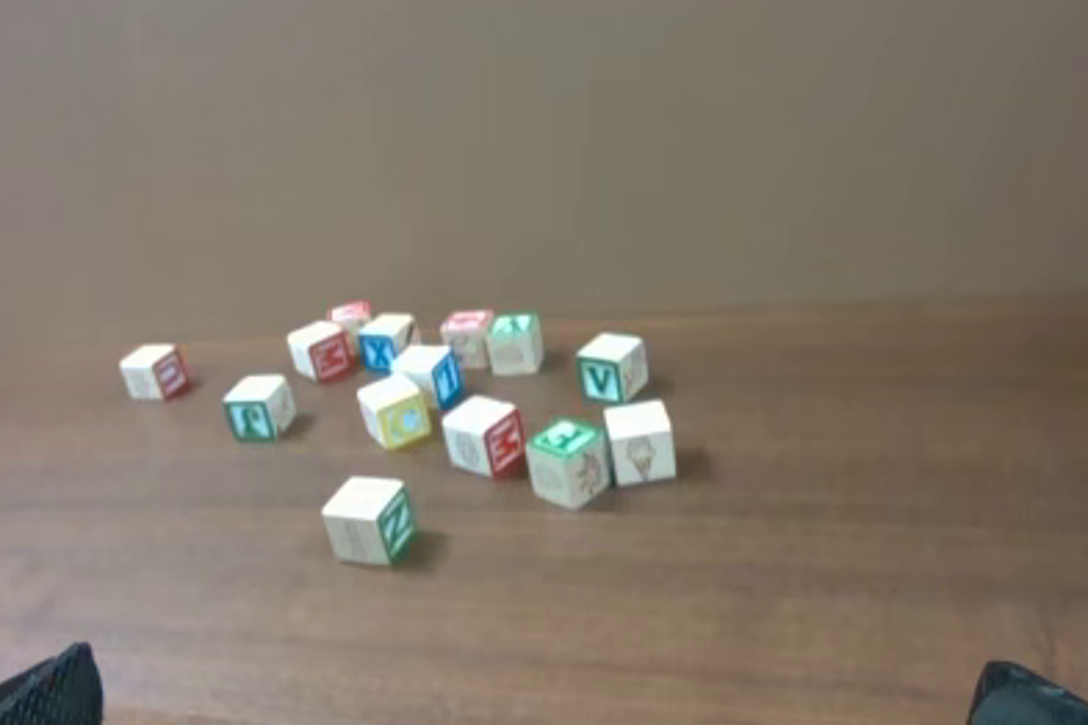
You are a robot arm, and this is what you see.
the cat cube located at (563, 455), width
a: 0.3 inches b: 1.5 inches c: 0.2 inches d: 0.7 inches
b
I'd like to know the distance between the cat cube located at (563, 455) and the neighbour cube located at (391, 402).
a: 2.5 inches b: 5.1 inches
b
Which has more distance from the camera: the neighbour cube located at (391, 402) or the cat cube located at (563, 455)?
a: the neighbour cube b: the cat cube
a
